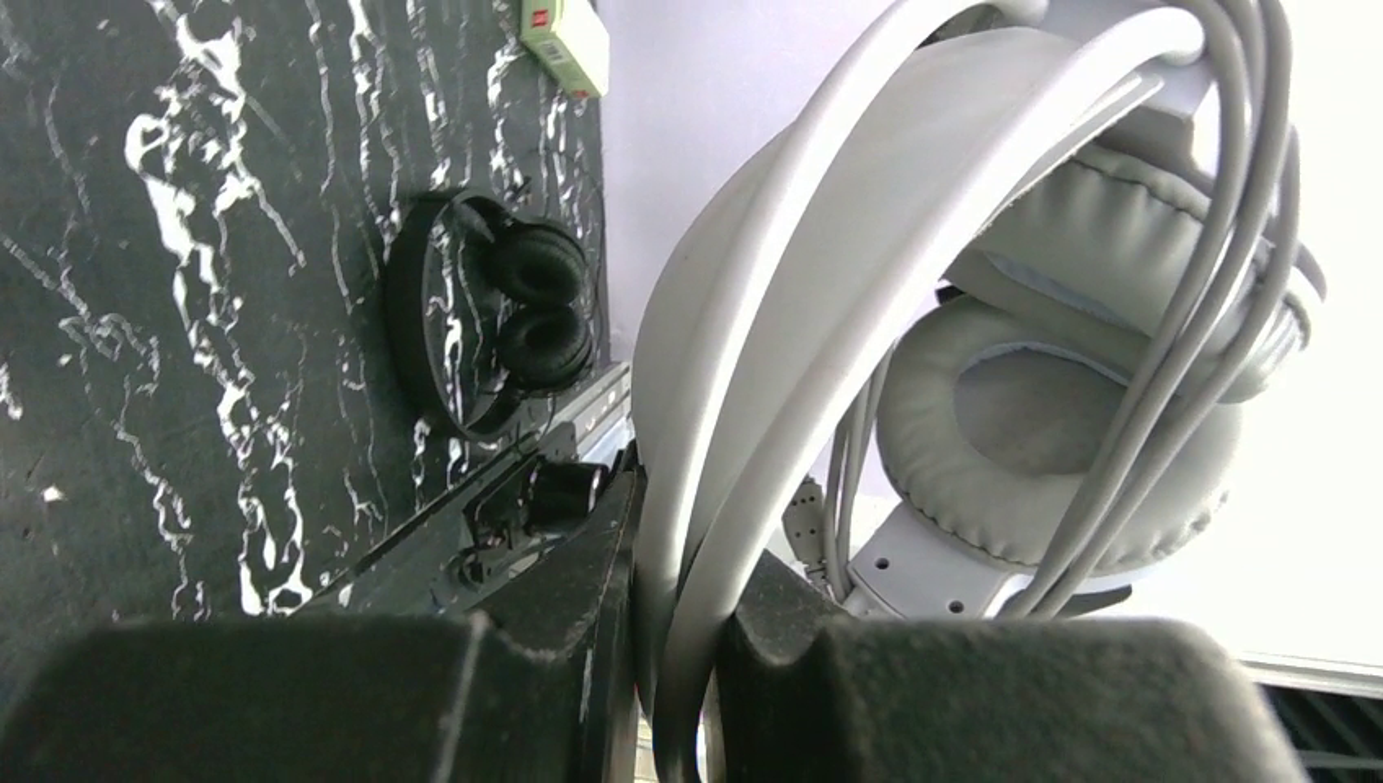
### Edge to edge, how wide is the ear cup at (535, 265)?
Roughly 6.7 centimetres.

